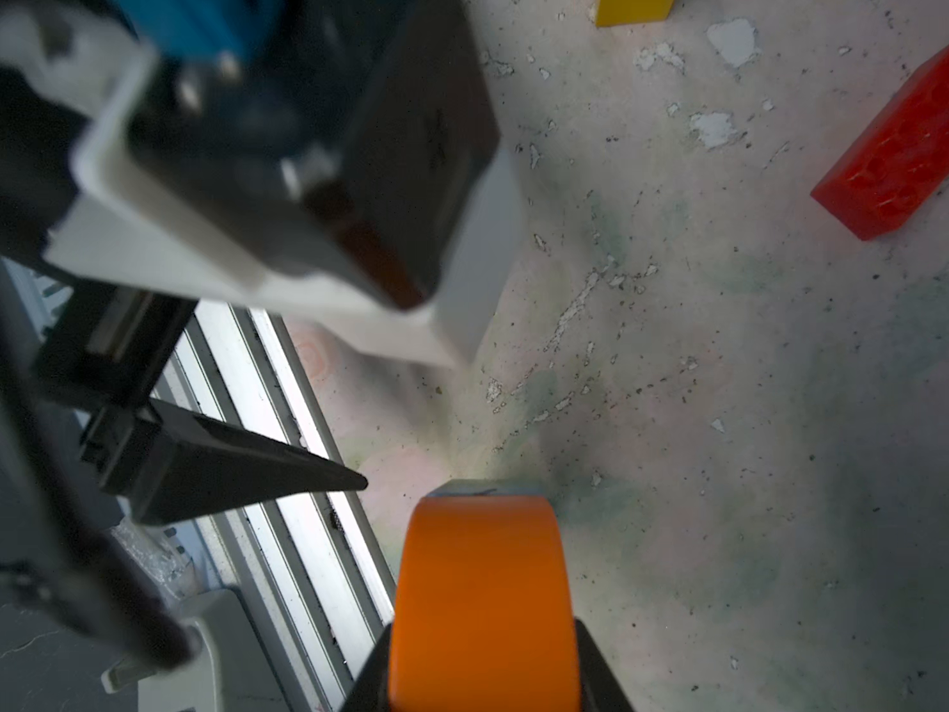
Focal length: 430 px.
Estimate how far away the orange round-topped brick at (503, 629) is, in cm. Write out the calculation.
True size ~ 3.1 cm
Edge pixels: (391, 629), (573, 629)
Size in the image = 573 - 391 = 182 px
Depth = focal length * true size / size in the image = 430 * 3.1 / 182 = 7.3 cm
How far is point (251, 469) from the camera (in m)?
0.121
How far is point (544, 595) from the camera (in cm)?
7.6
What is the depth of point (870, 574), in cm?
20.8
